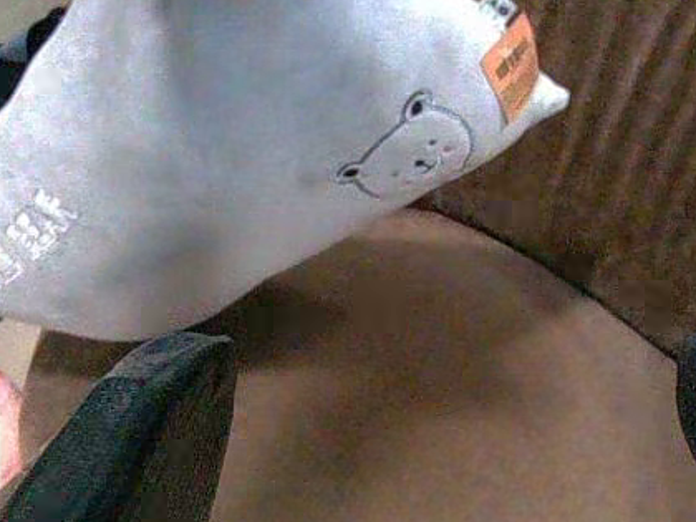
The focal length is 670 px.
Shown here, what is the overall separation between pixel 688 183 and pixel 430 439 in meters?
0.29

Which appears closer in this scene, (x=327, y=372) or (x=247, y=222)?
(x=247, y=222)

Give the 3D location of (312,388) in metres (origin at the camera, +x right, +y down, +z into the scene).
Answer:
(-0.029, 0.103, 0.540)

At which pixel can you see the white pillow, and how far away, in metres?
(241, 140), 0.367 metres

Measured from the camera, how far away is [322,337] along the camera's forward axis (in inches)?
22.82

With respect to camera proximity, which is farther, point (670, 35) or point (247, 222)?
point (670, 35)

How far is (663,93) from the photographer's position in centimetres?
52.1

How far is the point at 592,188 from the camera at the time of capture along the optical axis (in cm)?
58.0

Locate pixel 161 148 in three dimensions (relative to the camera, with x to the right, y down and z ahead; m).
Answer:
(-0.097, -0.058, 0.365)

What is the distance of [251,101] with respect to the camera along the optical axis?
35.4 centimetres

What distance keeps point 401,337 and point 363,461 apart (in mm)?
125

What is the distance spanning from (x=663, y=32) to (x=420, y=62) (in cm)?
27.1

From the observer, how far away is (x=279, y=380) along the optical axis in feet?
1.79

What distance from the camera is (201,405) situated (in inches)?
3.49

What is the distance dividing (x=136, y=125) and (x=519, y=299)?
1.281 feet

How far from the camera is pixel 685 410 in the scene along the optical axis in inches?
3.84

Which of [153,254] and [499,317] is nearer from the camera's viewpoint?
[153,254]

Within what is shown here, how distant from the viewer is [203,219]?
405mm
